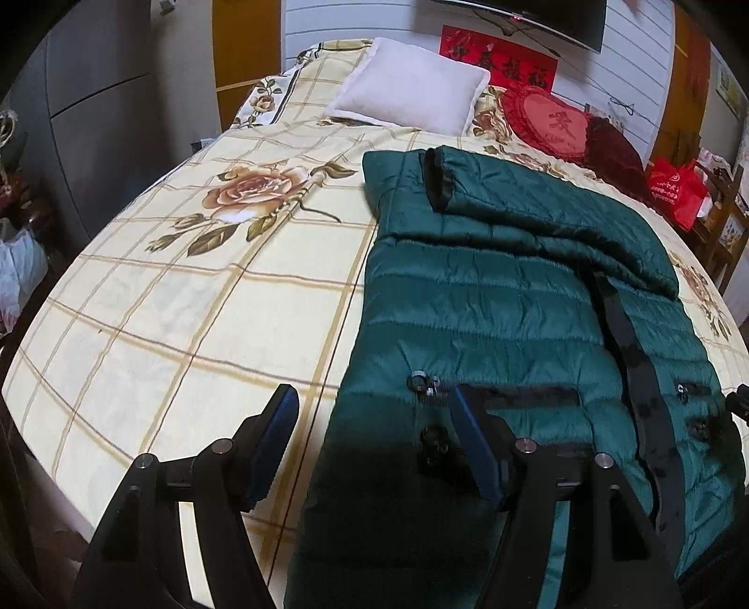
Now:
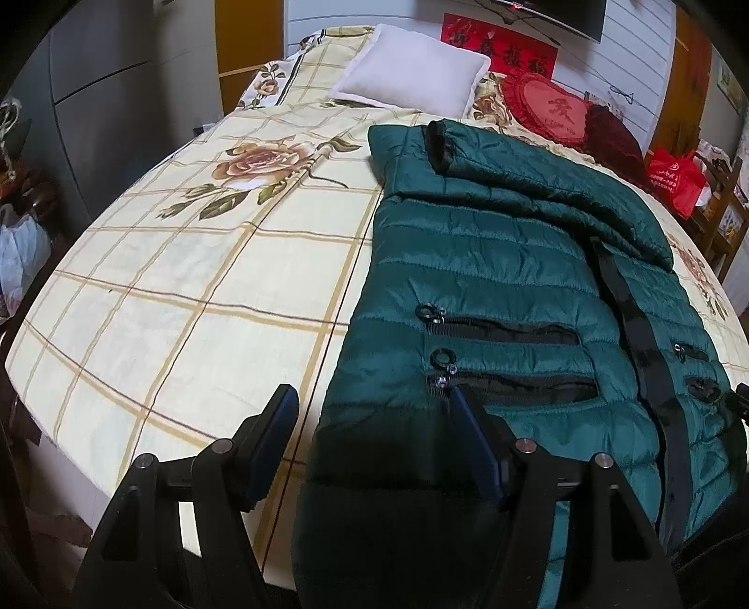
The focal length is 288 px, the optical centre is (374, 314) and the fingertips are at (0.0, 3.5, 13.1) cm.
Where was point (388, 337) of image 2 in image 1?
[377, 413]
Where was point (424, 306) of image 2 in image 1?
[416, 376]
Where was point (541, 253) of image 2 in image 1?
[544, 299]
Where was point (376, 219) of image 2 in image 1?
[369, 264]
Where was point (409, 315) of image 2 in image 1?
[400, 385]
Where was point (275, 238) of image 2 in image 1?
[262, 283]
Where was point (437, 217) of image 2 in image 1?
[434, 262]
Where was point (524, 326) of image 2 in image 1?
[522, 390]
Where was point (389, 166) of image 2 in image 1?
[383, 200]
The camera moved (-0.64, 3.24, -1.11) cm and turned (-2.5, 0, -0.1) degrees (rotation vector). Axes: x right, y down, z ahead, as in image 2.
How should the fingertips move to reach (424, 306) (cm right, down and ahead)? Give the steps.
In image 1: (416, 376)
Lens distortion: small
Without the rotation = (416, 376) rotated by (2.5, 0, 0.1) degrees = (416, 363)
Disparity in y = 363 - 306 = 57 px
Pixels from centre = 363 - 314 = 49 px
Depth = (focal length * move down - pixels from centre * move ahead) / disparity = (288 * 3.24 - 49 * (-1.11)) / 57 = (933.12 - (-54.39)) / 57 = 987.51 / 57 = 17.3 cm
Right of the camera = (x - centre x) * depth / focal length = (424 - 374) * 17.3 / 288 = 3.0 cm
Down from the camera = (y - centre y) * depth / focal length = (306 - 314) * 17.3 / 288 = -0.5 cm
Offset = (right, down, depth) - fingertips = (3.0, -0.5, 17.3) - (0.0, 3.5, 13.1) = (3.0, -4.0, 4.2) cm
Between the fingers? no
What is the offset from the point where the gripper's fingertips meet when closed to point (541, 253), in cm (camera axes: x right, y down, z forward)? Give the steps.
In image 1: (544, 299)
Lens distortion: too large to triangulate
Depth by eye ≈ 21.4 cm
Right of the camera ≈ 14.4 cm
Down from the camera ≈ -5.2 cm
Offset = (right, down, depth) - fingertips = (14.4, -5.2, 21.4) - (0.0, 3.5, 13.1) = (14.4, -8.7, 8.3) cm
Between the fingers? no
